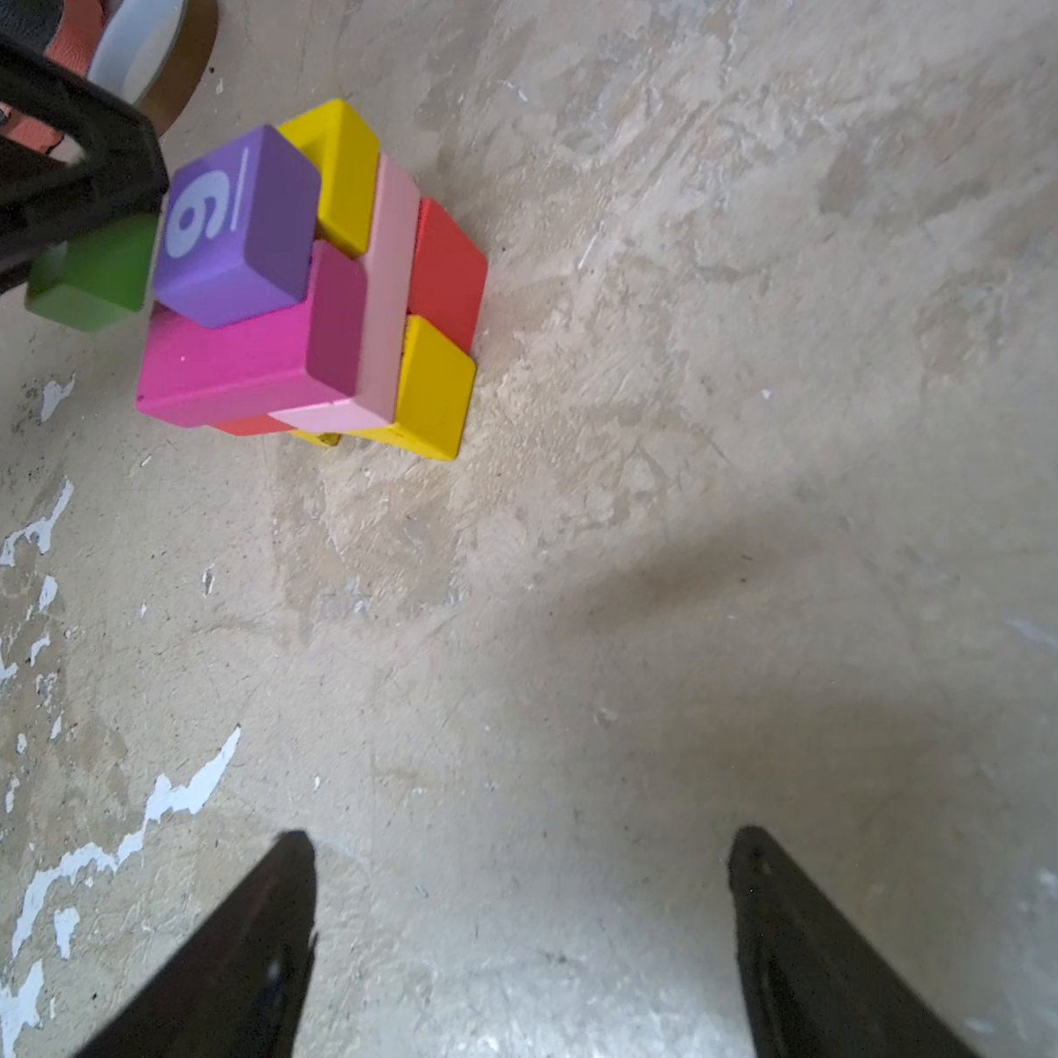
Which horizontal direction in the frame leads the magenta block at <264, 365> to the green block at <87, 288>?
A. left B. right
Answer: A
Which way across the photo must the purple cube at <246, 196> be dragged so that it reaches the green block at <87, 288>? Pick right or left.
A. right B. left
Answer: B
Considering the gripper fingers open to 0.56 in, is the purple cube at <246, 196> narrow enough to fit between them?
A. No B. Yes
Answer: A
